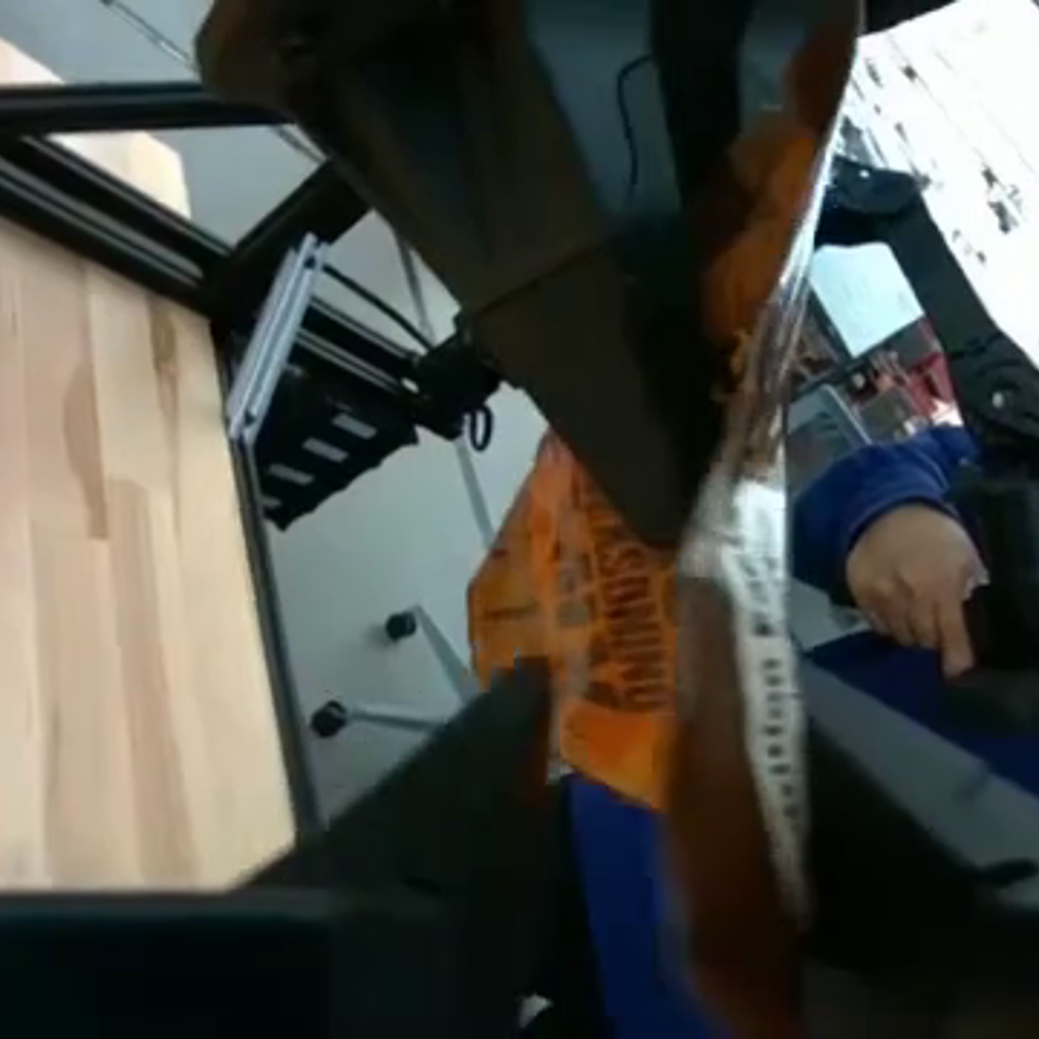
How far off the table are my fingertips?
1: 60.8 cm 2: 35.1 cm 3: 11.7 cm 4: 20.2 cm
2
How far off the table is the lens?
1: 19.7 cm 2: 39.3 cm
2
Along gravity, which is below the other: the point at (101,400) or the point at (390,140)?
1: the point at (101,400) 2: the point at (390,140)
1
